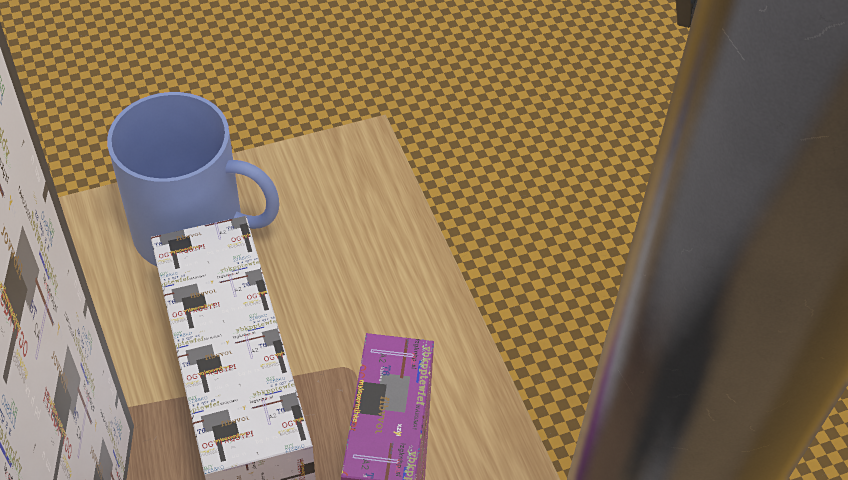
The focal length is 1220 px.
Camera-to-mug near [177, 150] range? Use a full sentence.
Looking through the camera, the mug near [177, 150] is about 95.3 centimetres away.
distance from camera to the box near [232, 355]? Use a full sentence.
The camera is separated from the box near [232, 355] by 81.5 centimetres.
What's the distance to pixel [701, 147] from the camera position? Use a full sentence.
Pixel [701, 147] sits 28.2 centimetres from the camera.
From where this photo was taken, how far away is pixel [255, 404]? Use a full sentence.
The estimated depth of pixel [255, 404] from the camera is 79.3 centimetres.
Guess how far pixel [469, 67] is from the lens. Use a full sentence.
The depth of pixel [469, 67] is 237.6 centimetres.
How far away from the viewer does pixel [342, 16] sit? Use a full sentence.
The camera is separated from pixel [342, 16] by 245.2 centimetres.
